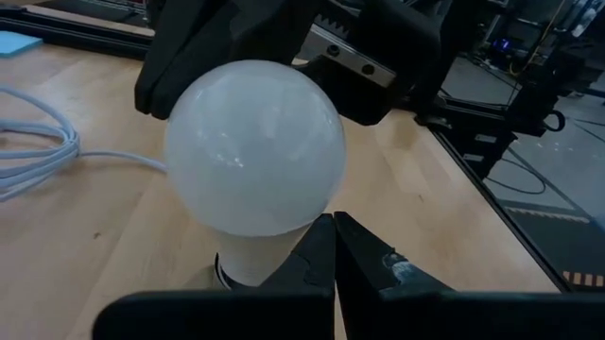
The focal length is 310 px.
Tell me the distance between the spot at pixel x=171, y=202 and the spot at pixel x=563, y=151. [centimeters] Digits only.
362.2

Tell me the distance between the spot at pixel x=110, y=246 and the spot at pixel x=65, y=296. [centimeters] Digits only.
4.0

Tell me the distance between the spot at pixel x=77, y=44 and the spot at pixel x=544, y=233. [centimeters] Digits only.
214.8

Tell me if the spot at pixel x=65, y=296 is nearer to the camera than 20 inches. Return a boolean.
True

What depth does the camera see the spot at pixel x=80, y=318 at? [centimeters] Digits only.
17.3

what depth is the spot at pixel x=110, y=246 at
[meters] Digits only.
0.214

